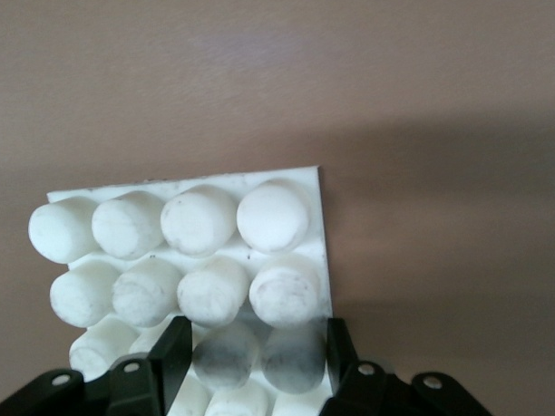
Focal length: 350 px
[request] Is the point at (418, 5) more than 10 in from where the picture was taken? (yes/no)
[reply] No.
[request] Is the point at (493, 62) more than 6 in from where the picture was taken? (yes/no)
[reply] No.
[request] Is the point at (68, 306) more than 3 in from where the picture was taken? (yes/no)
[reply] Yes.
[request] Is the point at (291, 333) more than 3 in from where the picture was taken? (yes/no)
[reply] Yes.
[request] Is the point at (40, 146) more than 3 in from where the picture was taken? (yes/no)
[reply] Yes.
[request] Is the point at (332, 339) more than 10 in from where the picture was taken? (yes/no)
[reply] No.
